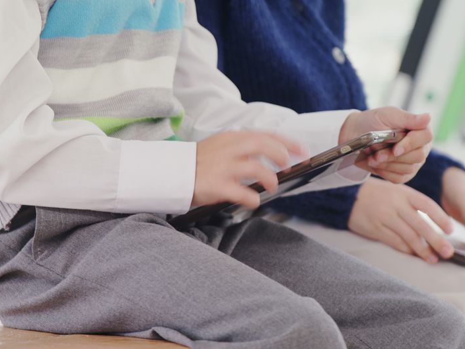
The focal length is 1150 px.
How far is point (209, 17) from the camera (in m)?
1.40
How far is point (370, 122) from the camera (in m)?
1.22
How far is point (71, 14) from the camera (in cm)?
111.5
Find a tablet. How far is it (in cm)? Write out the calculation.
Pixel: (301, 172)
Endpoints: (175, 226), (404, 132)
Apparent size = sqrt((404 - 175)^2 + (226 - 132)^2) = 248 px
Physical size ≈ 23.5 cm
Depth = focal length * physical size / apparent size = 1150 * 23.5 / 248 = 109.0 cm
